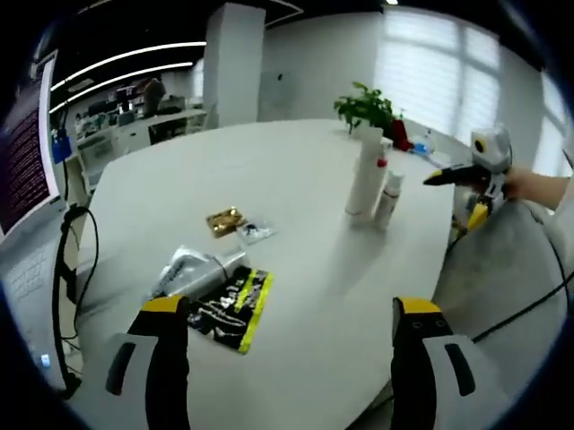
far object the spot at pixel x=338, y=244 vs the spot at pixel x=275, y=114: the spot at pixel x=275, y=114
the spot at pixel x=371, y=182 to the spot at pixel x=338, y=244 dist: 12.2 cm
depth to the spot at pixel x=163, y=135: 244.6 cm
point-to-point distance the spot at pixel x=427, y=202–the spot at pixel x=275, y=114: 352.8 cm
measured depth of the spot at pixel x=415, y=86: 156.3 cm
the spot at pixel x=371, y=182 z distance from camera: 30.6 cm
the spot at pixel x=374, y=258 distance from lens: 29.1 cm
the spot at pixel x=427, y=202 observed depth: 47.0 cm
